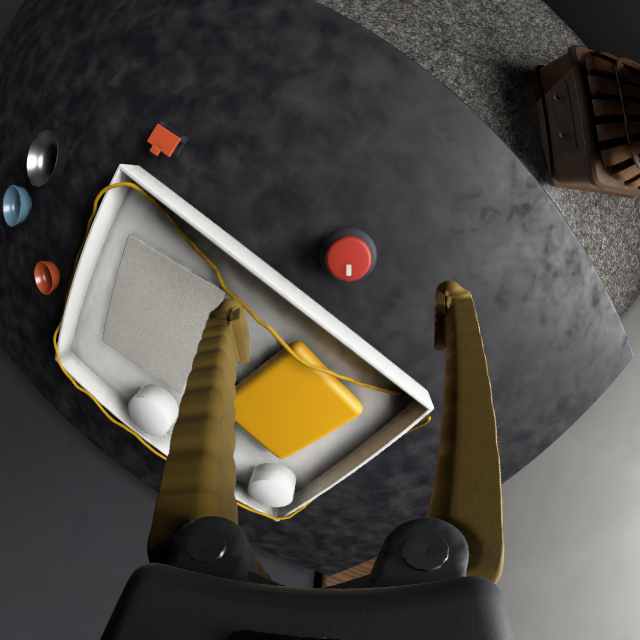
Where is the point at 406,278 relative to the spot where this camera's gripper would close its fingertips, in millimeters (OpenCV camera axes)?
(104, -53, 183)

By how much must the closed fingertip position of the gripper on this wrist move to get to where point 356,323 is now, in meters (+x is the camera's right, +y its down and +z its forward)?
(0.038, 0.009, 0.212)

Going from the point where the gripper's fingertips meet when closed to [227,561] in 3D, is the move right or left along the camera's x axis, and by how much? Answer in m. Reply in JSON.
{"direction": "left", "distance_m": 0.033}

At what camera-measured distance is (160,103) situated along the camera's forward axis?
34.5 cm

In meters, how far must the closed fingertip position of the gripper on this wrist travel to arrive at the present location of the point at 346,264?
0.158

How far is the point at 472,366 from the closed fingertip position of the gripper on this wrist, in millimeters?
129

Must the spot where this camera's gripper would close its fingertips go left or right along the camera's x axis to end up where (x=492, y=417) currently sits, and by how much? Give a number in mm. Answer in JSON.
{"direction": "right", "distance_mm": 40}

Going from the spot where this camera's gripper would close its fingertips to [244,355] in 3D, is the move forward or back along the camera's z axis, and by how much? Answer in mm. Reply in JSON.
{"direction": "back", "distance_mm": 27}

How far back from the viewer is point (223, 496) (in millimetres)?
79

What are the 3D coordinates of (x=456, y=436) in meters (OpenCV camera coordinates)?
(0.040, 0.034, 0.082)

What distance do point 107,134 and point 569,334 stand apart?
84.7 cm

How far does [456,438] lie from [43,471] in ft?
3.143

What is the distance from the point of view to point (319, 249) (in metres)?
0.412

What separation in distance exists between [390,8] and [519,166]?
107.7cm

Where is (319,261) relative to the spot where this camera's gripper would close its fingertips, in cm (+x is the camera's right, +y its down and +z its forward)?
(-1.5, -7.5, 18.5)

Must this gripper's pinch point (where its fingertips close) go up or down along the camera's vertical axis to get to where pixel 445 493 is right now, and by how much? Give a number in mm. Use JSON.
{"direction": "down", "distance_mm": 46}

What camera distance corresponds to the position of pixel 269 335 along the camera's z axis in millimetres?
457

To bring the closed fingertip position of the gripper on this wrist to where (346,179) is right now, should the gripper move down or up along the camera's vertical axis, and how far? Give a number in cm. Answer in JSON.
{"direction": "up", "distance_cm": 17.8}

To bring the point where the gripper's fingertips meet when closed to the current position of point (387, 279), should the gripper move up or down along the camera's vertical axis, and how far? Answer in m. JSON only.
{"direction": "up", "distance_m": 0.051}

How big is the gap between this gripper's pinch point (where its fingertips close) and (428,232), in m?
0.234
